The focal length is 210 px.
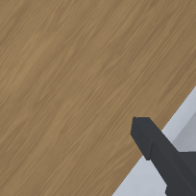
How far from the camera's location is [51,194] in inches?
16.49

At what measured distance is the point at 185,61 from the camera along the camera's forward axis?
46.0 cm

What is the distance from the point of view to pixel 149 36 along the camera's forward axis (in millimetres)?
437

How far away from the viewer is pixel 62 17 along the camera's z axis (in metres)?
0.391

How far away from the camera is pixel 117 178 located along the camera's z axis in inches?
17.65

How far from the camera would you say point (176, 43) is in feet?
1.481
